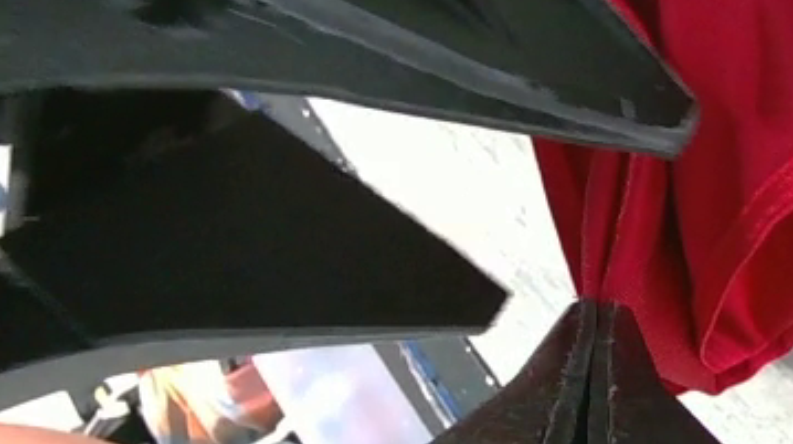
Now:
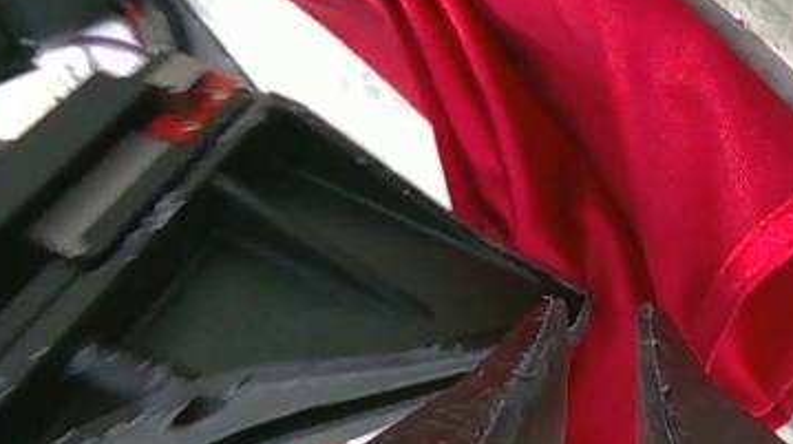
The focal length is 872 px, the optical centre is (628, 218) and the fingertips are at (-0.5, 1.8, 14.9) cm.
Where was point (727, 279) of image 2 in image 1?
[748, 216]
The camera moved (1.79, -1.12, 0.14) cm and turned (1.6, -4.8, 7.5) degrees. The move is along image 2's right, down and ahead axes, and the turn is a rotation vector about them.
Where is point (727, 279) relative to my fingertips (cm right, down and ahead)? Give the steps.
Same point in image 1: (748, 216)
Lens distortion: small
Without the rotation = (748, 216) rotated by (-1.6, 4.8, -7.5) degrees = (824, 220)
Disparity in x = 824 - 727 = 97 px
Pixels from centre = 824 - 628 = 196 px
Depth = (focal length · move right - pixels from centre · move ahead) / disparity = (872 · 1.79 - 196 · 0.14) / 97 = (1560.88 - 27.44) / 97 = 1533.44 / 97 = 15.8 cm
Right of the camera = (x - centre x) · depth / focal length = (727 - 628) · 15.8 / 872 = 1.8 cm
Down from the camera = (y - centre y) · depth / focal length = (279 - 218) · 15.8 / 872 = 1.1 cm
From the fingertips = (right, down, depth) - fingertips = (1.8, 1.1, 15.8) - (-0.5, 1.8, 14.9) = (2.3, -0.7, 0.9) cm
Between the fingers? maybe
